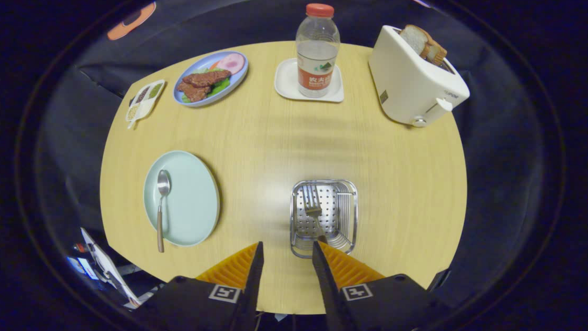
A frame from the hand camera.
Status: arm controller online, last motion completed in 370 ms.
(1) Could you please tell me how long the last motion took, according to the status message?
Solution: 370 ms
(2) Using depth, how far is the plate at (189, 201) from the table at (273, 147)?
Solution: I get 0.204m.
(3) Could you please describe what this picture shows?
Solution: A two-fingered gripper is held over a light wooden table set with a toaster holding bread, a bottle, plates, a spoon, some food and a metal basket.
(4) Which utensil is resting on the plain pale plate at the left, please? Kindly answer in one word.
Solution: Spoon
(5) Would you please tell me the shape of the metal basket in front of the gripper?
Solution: Rectangular with rounded corners
